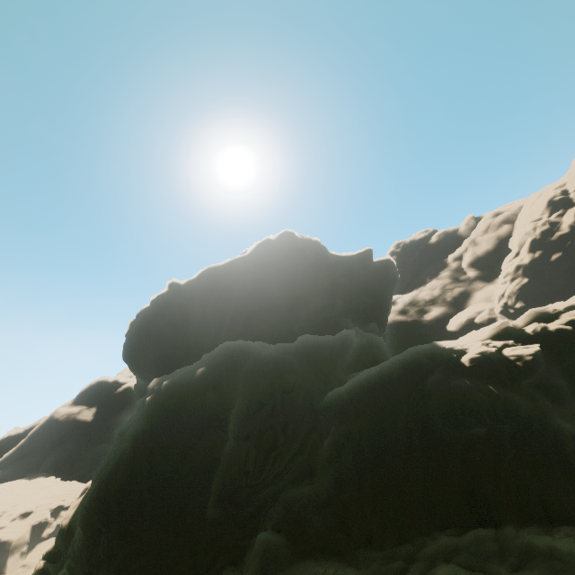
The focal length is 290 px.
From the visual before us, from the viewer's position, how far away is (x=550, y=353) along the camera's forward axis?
1852cm

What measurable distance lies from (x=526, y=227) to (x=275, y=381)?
2750 inches

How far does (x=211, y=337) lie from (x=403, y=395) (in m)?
29.7

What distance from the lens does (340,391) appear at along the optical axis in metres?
20.2

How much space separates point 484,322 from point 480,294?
14382mm

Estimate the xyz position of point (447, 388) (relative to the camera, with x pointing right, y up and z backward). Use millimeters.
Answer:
(9457, -5960, -16953)

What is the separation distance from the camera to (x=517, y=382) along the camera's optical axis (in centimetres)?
1672

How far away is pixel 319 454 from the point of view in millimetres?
20297

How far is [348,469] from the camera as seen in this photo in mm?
17172

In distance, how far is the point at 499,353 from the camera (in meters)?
18.4

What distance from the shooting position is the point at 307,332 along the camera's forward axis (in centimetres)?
4203

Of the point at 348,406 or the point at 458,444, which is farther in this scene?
the point at 348,406

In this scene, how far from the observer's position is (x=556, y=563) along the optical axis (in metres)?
10.1

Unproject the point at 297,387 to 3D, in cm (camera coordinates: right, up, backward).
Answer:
(77, -749, -2150)

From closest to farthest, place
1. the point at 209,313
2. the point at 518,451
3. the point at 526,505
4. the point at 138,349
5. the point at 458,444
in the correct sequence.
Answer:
the point at 526,505 < the point at 518,451 < the point at 458,444 < the point at 209,313 < the point at 138,349

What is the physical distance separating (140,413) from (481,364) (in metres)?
23.2

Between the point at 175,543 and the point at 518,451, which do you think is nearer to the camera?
the point at 518,451

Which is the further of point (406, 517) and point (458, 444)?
point (458, 444)

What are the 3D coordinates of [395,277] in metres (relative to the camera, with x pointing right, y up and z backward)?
(20.40, 1.95, -54.19)

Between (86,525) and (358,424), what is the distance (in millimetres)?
18366

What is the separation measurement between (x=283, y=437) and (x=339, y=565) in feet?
22.3

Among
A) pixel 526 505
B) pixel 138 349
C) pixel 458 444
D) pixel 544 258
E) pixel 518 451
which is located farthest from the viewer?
pixel 544 258

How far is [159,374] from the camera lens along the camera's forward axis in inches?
1693
